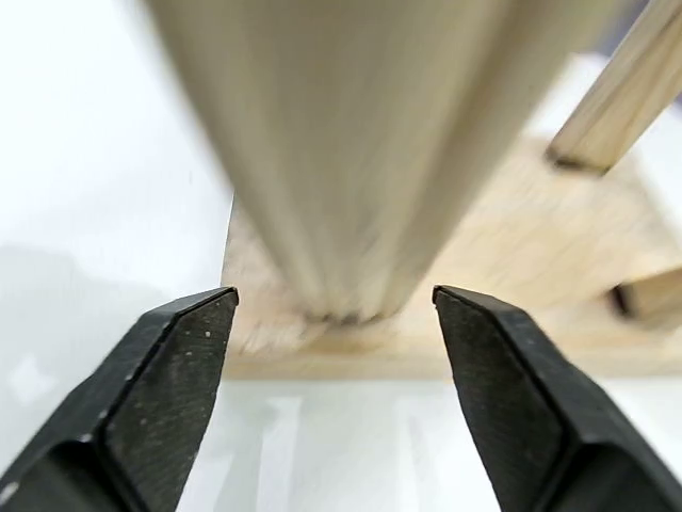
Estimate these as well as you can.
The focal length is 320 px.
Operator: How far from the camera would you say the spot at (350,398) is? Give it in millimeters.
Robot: 130 millimeters
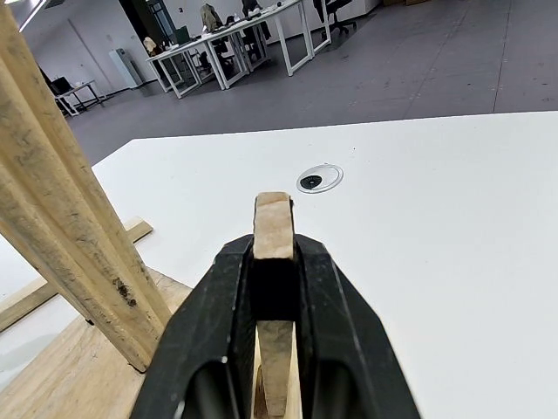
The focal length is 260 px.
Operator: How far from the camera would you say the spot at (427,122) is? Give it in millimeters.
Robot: 335 millimeters
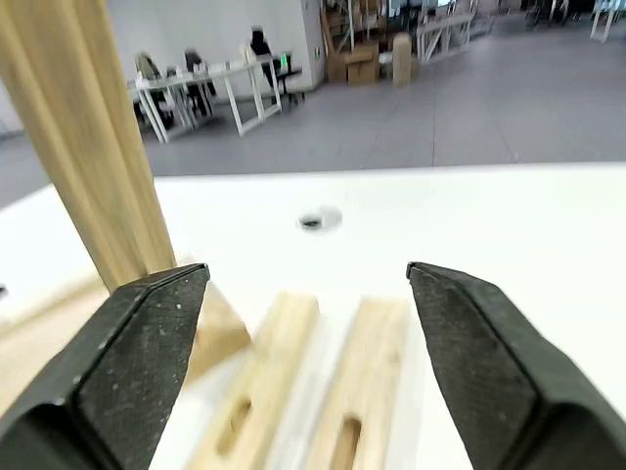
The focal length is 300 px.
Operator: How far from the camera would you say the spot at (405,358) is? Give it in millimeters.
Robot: 203 millimeters
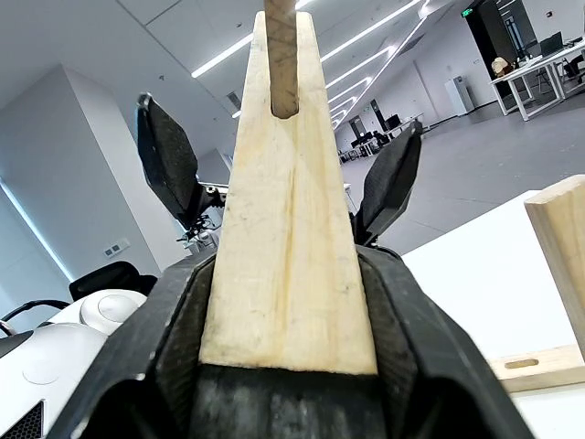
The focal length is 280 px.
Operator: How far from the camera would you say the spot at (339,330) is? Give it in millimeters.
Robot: 68 millimeters
